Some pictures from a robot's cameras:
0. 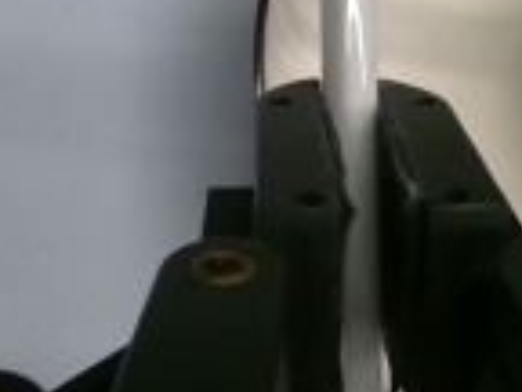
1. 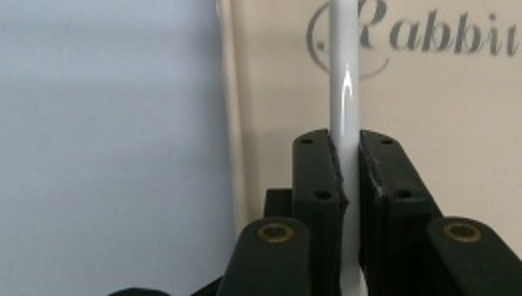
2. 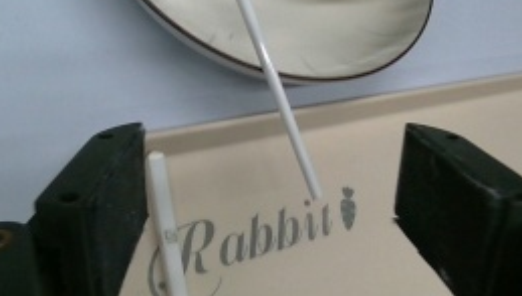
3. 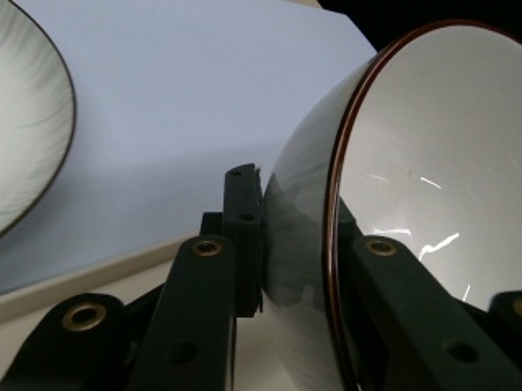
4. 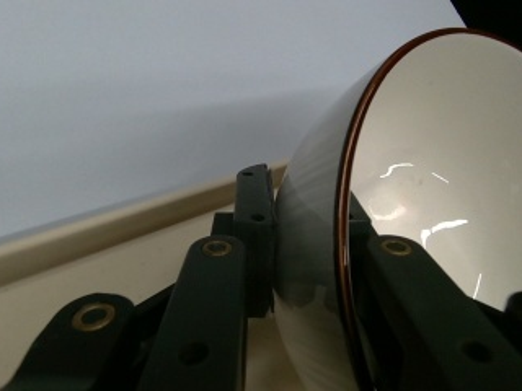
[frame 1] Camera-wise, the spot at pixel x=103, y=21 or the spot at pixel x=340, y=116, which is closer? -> The spot at pixel x=340, y=116.
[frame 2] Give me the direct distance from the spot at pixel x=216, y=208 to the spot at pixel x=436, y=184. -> Roughly 10.8 cm.
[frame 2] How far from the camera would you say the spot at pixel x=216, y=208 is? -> Roughly 18.3 cm.
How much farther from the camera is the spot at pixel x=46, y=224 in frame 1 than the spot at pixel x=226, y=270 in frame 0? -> 3.9 cm.
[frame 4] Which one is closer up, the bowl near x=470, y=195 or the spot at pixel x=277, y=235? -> The spot at pixel x=277, y=235.
